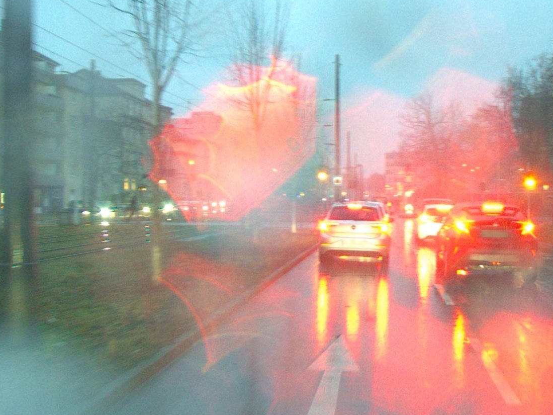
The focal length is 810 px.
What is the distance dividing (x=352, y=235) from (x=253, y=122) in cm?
497

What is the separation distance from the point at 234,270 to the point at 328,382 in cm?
900

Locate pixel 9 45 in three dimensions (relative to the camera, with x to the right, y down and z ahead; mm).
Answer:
(-2489, -1441, 7597)

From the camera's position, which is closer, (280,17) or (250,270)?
(250,270)

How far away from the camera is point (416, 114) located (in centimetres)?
6849

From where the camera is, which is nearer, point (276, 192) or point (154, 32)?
point (154, 32)

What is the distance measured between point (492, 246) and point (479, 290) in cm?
83

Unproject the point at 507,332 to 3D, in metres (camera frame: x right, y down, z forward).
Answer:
(4.38, 2.25, 15.31)

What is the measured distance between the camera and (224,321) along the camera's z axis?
10.0m

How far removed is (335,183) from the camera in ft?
163

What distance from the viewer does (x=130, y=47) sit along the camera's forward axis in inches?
523

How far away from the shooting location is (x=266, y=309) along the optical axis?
1130 centimetres

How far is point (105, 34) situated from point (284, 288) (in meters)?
4.87

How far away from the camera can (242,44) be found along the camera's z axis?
22.8 meters

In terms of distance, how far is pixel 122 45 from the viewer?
13.1 meters

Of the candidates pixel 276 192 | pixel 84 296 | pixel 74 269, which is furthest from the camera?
pixel 276 192

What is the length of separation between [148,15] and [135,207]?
3880 centimetres

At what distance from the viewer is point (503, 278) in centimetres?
1528

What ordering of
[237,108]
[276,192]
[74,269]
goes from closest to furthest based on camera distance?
[74,269] < [237,108] < [276,192]

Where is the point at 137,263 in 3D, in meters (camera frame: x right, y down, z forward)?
(-2.93, 1.13, 17.21)

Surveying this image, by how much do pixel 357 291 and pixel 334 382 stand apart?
11.9 m

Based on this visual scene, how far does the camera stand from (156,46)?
12.7 metres

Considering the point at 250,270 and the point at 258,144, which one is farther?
the point at 258,144
